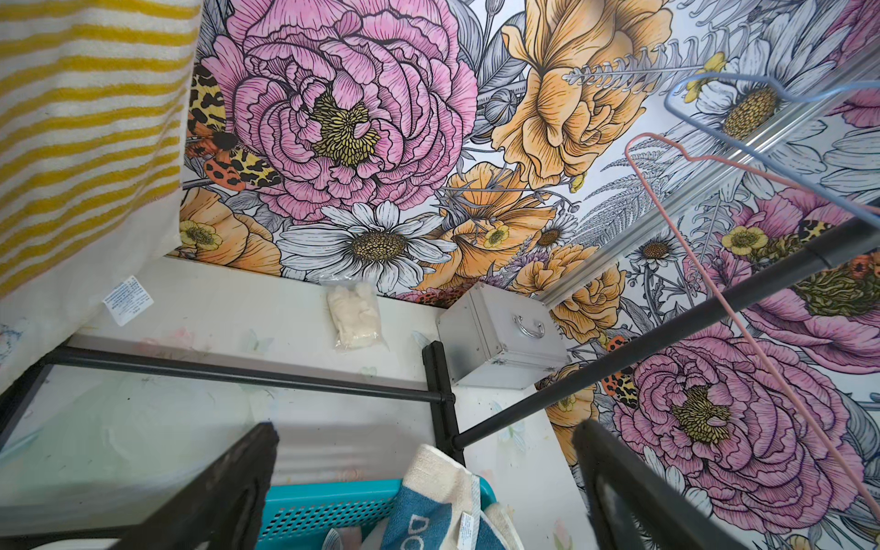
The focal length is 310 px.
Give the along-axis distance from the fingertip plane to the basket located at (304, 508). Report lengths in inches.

4.7 inches

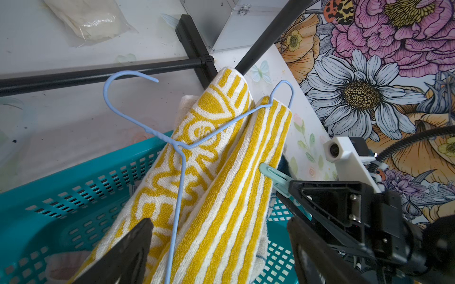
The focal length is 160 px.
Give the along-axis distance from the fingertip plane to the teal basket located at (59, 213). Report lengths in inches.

2.4 inches

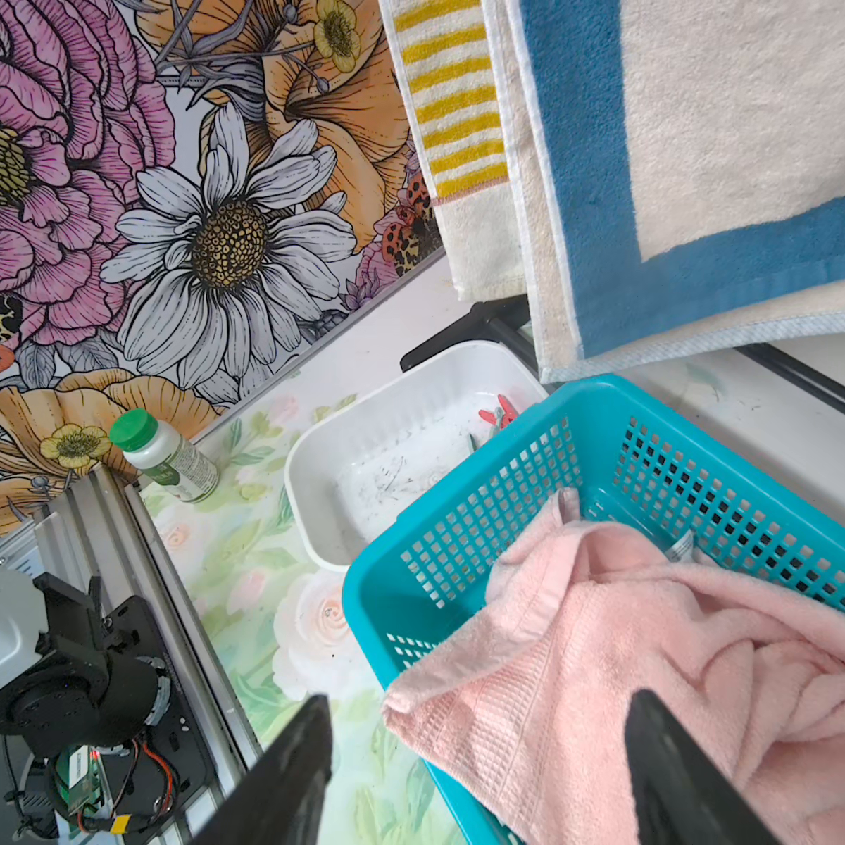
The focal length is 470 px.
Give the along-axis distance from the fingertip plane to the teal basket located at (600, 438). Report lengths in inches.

11.5 inches

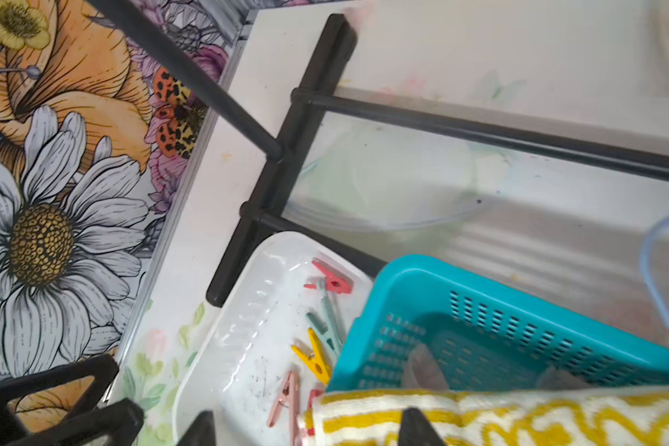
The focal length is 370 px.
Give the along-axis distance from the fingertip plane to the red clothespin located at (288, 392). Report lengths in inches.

8.5 inches

